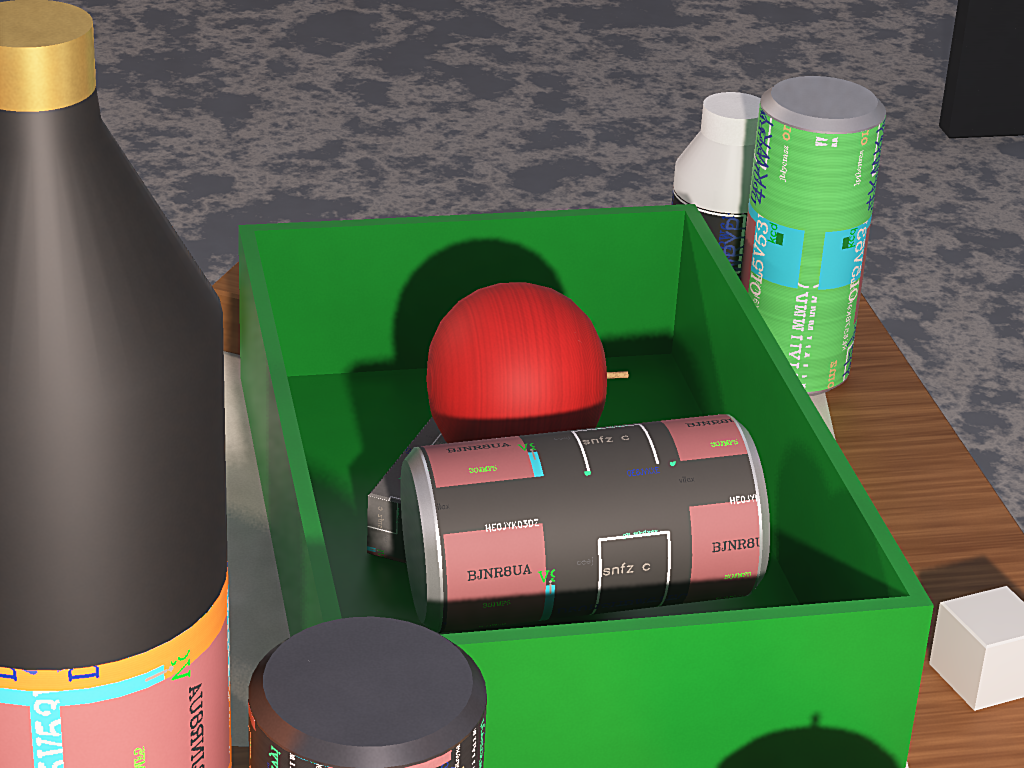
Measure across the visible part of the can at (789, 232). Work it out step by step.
Physical size ≈ 5.2 cm
Opposite edges: (746, 226), (867, 243)
Size in the image = √((867 - 746)² + (243 - 226)²) = 122 px
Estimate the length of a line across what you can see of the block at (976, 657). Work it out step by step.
Physical size ≈ 4.2 cm
Opposite edges: (976, 593), (976, 709)
Size in the image = 709 - 593 = 116 px
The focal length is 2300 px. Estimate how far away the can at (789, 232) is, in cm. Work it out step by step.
Distance from the camera = focal length × physical size / size in the image = 2300 × 5.2 / 122 = 98.0 cm
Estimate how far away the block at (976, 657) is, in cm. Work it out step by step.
Distance from the camera = focal length × physical size / size in the image = 2300 × 4.2 / 116 = 83.3 cm
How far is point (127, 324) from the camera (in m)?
0.55
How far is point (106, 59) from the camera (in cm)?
331.8
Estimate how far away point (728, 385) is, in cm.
95.7
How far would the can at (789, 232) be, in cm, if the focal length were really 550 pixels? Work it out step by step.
Distance from the camera = focal length × physical size / size in the image = 550 × 5.2 / 122 = 23.4 cm
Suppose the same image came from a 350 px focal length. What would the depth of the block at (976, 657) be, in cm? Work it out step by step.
Distance from the camera = focal length × physical size / size in the image = 350 × 4.2 / 116 = 12.7 cm
